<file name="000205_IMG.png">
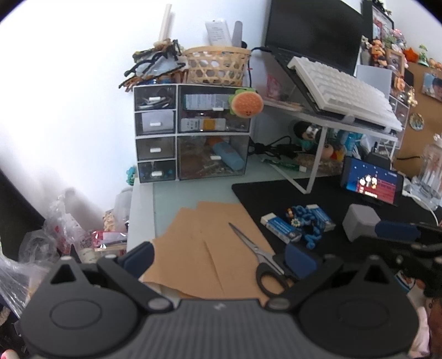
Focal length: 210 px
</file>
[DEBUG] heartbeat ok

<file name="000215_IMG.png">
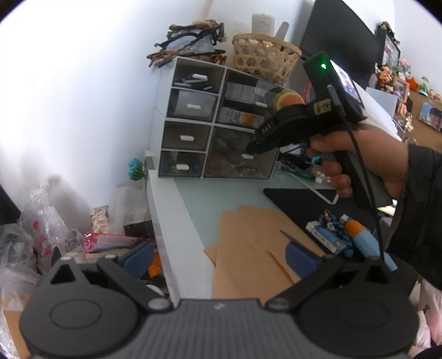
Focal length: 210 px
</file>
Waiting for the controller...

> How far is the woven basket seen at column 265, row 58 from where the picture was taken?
about 10.0 in
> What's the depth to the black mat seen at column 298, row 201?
about 13.6 in
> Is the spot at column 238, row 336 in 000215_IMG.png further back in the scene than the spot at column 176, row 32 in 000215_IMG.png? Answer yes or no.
no
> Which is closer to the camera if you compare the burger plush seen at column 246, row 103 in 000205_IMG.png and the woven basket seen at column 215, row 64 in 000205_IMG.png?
the woven basket
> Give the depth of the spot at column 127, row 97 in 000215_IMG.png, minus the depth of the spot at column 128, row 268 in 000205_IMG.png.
10.3 in
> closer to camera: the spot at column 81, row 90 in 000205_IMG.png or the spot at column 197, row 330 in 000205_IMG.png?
the spot at column 197, row 330 in 000205_IMG.png
